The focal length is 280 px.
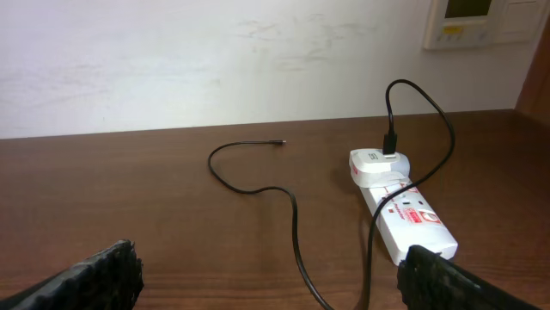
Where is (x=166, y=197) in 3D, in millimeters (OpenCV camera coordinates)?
(-156, 64, 410)

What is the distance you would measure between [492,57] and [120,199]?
2.451 feet

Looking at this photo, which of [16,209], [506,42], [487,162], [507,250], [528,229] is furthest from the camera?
[506,42]

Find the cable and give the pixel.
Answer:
(295, 222)

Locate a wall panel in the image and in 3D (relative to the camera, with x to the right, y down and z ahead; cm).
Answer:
(468, 21), at (37.1, -25.1, 52.1)

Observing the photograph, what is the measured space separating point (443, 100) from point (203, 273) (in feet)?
1.987

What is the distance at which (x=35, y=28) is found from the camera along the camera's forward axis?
0.519 metres

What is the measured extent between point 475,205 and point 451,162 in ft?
0.358

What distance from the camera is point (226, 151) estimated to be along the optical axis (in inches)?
20.59

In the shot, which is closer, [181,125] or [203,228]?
[203,228]

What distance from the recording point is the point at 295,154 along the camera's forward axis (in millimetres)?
501

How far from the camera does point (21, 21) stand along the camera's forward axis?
512mm

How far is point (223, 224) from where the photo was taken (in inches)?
13.98

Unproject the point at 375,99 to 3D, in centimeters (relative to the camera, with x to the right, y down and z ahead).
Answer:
(22.6, -11.9, 60.8)

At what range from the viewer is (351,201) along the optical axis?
1.254 feet

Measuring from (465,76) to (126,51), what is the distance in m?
0.698

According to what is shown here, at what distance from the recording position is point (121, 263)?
85 mm

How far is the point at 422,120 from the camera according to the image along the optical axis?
59.8cm

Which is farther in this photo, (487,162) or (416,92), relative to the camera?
(416,92)
